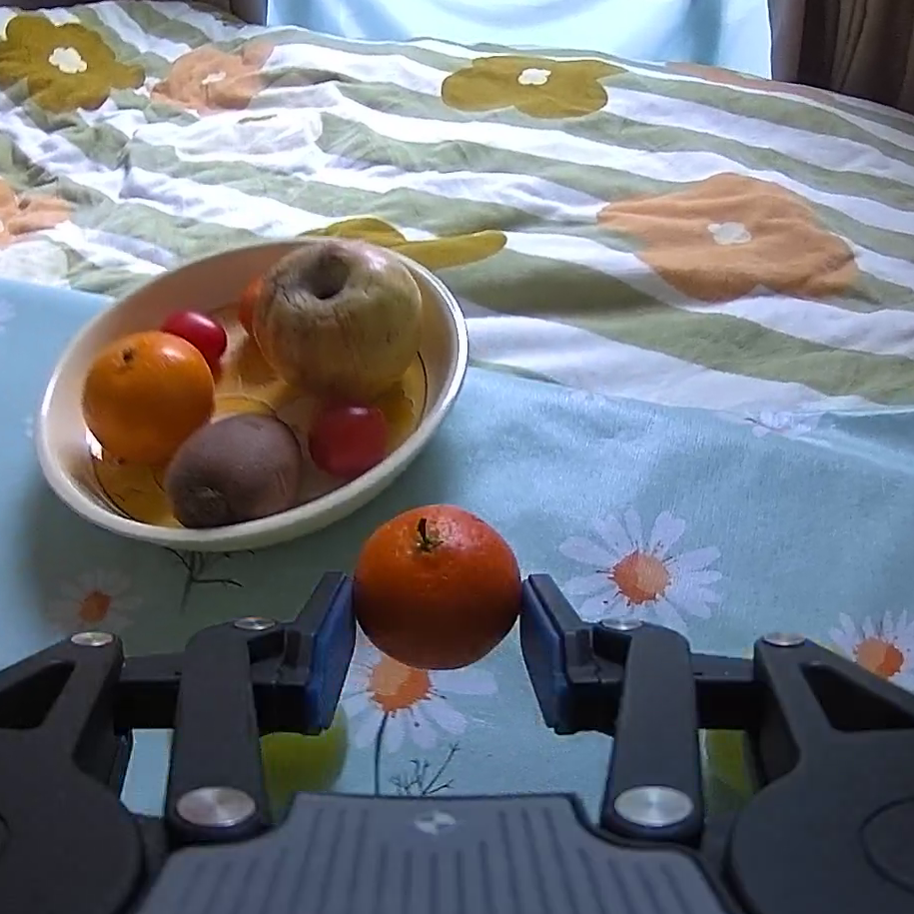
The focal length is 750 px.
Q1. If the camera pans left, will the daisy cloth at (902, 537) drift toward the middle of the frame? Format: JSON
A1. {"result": "no"}

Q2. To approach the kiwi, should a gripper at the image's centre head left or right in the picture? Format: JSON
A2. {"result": "left"}

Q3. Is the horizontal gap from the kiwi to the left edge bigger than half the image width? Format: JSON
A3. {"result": "no"}

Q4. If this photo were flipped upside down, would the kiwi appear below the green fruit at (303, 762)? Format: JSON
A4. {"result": "yes"}

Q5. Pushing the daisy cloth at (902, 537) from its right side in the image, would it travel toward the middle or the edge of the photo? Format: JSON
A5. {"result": "the middle"}

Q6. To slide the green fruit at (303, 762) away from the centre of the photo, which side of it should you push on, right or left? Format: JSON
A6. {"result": "right"}

